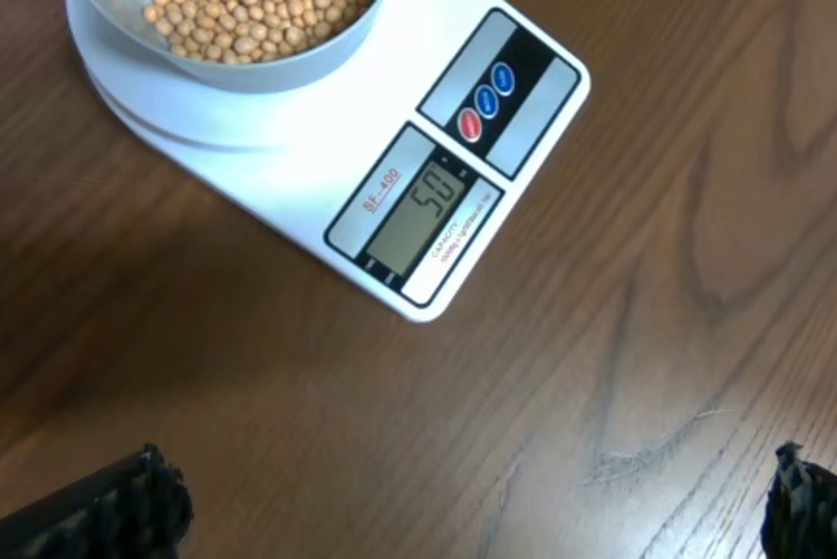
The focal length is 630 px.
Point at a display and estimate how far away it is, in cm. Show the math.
Position in the image: (427, 204)
Edge pixels: (384, 262), (449, 172)
Size in the image = √((449 − 384)² + (262 − 172)²) = 111 px
True size ≈ 5.1 cm
Distance = focal length × true size / size in the image = 630 × 5.1 / 111 = 28.9 cm
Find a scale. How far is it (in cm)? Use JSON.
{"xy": [381, 160], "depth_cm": 27.7}
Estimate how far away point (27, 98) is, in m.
0.282
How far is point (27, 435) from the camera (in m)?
0.258
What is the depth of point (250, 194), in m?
0.266
